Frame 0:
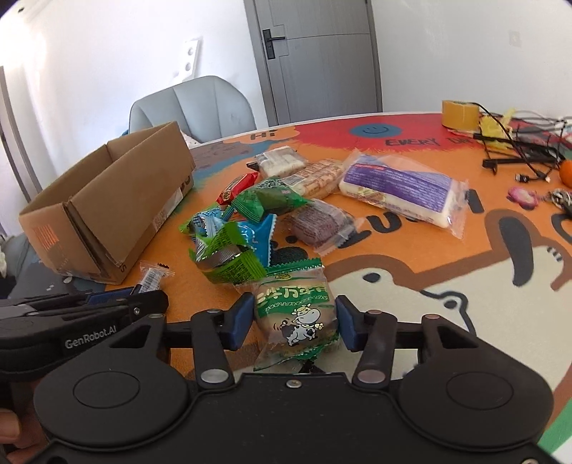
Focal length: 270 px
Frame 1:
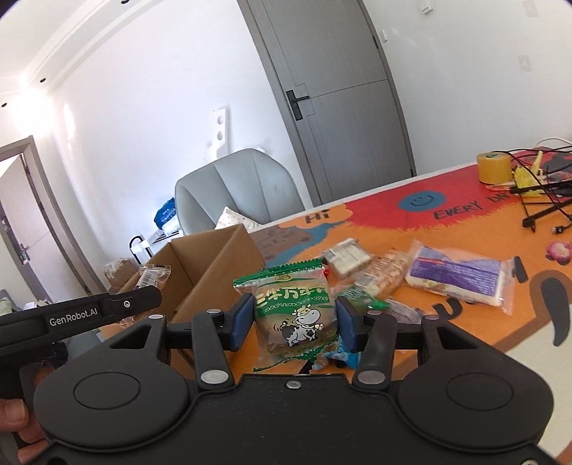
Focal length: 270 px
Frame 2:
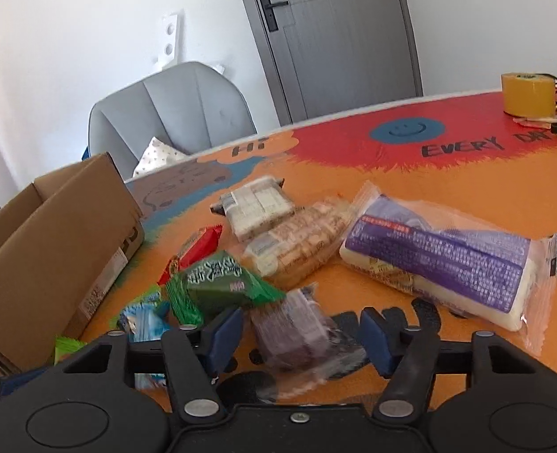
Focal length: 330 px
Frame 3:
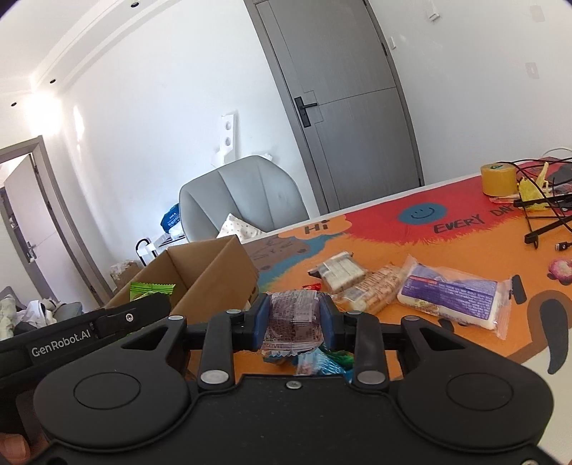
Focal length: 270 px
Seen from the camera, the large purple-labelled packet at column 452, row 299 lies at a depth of 8.6 inches.
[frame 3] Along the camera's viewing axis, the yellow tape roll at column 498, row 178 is 14.9 inches out.
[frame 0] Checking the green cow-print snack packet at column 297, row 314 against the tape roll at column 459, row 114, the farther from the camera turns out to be the tape roll.
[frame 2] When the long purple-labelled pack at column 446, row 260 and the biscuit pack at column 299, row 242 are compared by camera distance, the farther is the biscuit pack.
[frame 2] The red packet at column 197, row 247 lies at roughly 9.8 inches from the camera.
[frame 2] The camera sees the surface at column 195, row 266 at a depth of 6.8 inches.
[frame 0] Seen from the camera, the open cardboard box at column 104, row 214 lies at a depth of 7.5 inches.
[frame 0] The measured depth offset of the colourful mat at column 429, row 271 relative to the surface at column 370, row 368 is 4.6 inches.
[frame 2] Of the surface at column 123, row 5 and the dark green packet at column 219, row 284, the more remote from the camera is the surface at column 123, row 5.
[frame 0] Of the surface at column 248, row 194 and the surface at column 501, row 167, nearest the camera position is the surface at column 248, row 194.
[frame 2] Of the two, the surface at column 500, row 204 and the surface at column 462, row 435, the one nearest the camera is the surface at column 462, row 435.
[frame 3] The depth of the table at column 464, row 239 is 13.2 inches.
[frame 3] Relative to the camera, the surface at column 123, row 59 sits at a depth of 61.6 inches.
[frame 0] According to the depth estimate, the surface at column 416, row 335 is 3.3 inches from the camera.
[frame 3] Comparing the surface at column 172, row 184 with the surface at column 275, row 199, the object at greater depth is the surface at column 172, row 184.
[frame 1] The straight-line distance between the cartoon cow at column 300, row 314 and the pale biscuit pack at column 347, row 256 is 9.3 inches.
